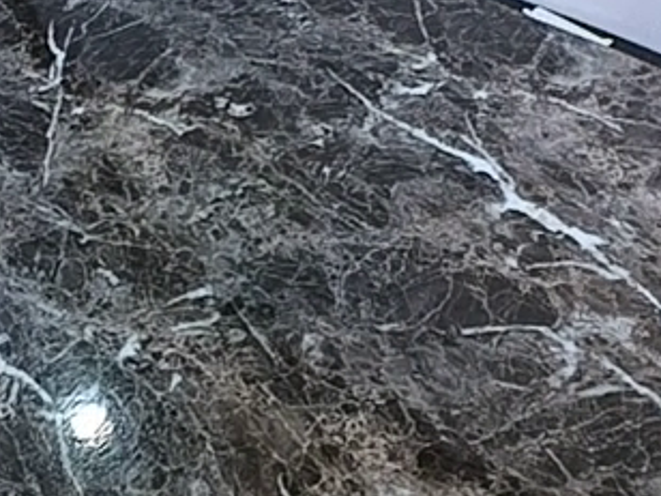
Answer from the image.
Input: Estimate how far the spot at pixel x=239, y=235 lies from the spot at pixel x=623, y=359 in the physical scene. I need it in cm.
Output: Straight line: 20.2 cm.
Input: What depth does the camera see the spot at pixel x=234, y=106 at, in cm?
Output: It's about 43.7 cm away.
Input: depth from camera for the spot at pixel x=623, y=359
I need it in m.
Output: Roughly 0.323 m.
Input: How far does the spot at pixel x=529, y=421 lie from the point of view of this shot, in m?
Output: Depth: 0.312 m.
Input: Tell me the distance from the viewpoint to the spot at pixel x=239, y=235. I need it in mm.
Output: It's 382 mm away.
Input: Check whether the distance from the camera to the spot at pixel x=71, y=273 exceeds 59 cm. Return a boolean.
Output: false
